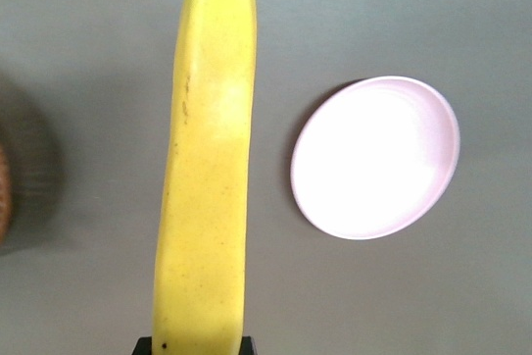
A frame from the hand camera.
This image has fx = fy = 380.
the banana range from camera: 13.5 centimeters.
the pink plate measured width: 19.9 centimeters.
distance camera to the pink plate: 45.0 centimeters.
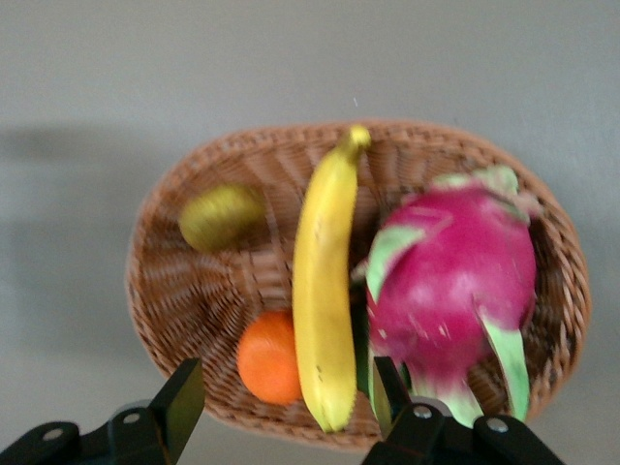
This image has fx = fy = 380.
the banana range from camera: 26.6 centimeters.
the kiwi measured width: 4.5 centimeters.
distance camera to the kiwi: 29.0 centimeters.
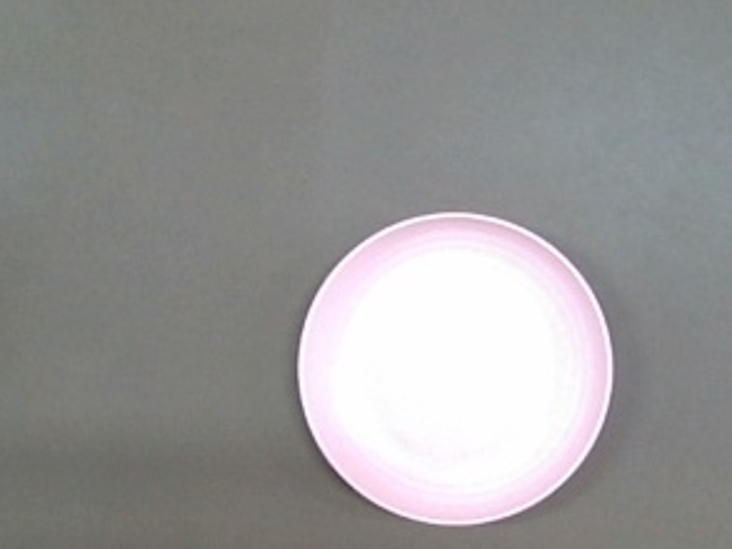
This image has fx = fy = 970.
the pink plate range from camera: 61.8 centimeters.
